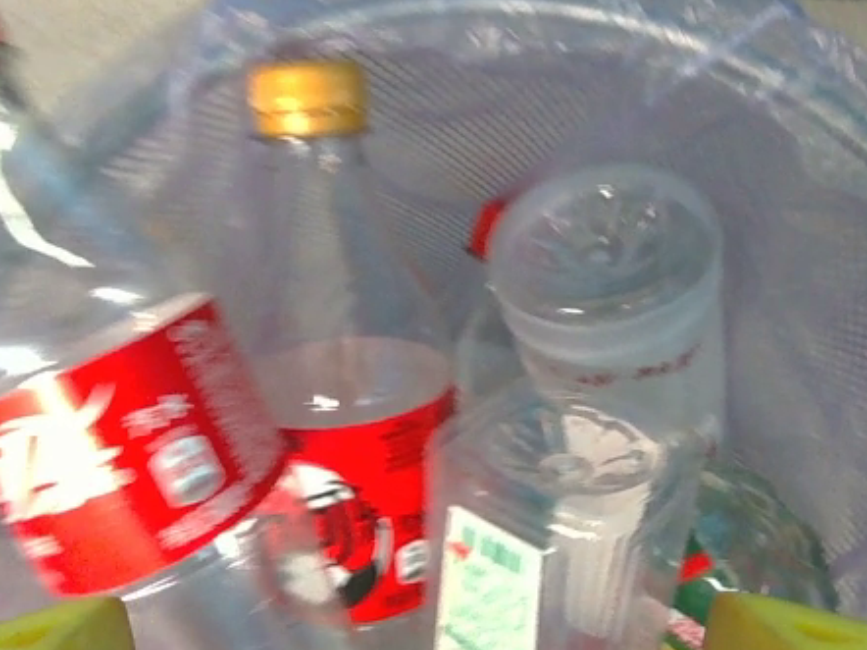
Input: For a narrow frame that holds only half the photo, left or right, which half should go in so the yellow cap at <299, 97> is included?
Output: left
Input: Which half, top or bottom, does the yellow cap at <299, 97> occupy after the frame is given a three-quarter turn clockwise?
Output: bottom
